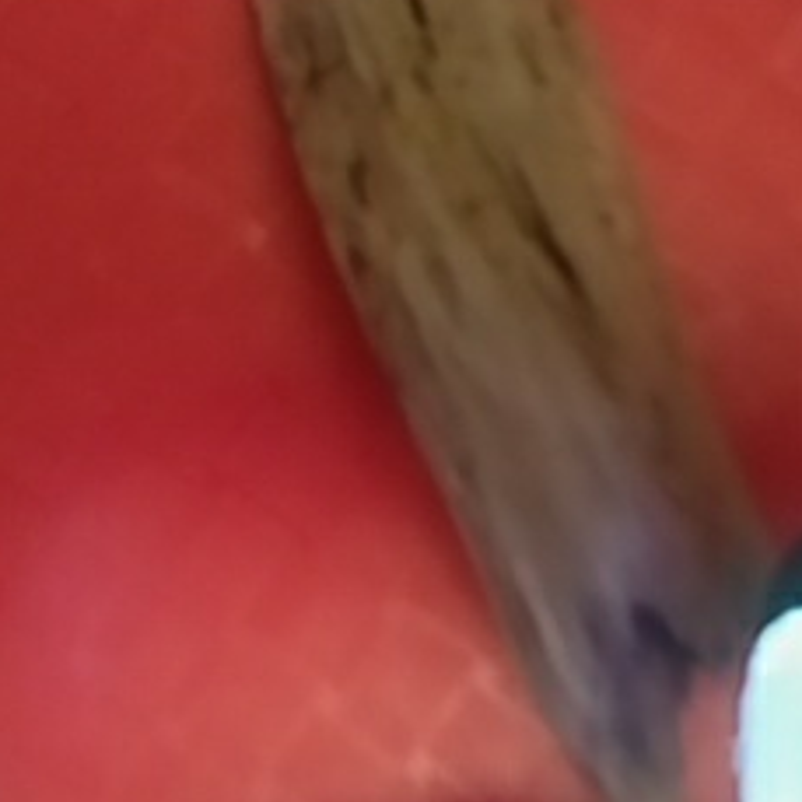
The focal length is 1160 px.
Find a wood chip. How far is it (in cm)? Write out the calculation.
Location: (488, 306)
Edges: (407, 418), (681, 323)
Size in pixels = sqrt((681 - 407)**2 + (418 - 323)**2) = 290 px
Actual size ~ 2.0 cm
Distance from the camera = focal length * actual size / size in pixels = 1160 * 2.0 / 290 = 8.0 cm
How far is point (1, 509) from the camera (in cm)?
8.7
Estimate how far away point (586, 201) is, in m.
0.077
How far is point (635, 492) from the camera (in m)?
0.074
